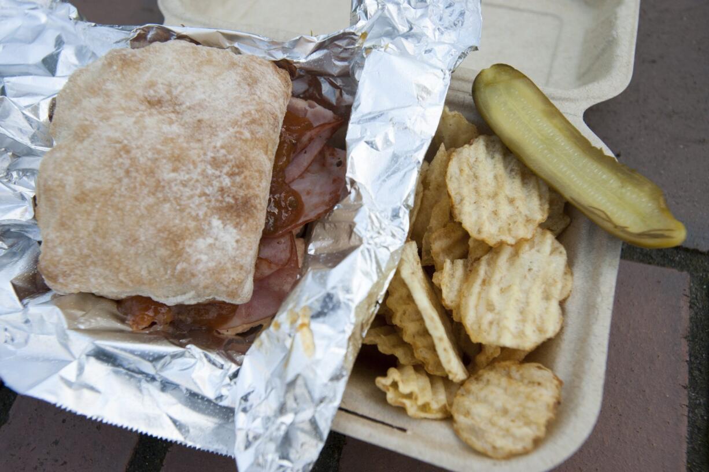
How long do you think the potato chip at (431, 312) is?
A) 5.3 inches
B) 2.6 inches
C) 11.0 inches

B

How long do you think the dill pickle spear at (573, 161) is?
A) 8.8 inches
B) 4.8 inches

B

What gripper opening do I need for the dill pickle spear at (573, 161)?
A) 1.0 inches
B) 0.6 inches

A

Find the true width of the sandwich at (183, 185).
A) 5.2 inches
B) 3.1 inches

A

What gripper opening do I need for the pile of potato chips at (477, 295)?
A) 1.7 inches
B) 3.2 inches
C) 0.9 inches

B

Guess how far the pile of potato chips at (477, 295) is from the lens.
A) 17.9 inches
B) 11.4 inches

B

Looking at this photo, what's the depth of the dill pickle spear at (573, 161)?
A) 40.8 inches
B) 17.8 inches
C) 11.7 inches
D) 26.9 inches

C

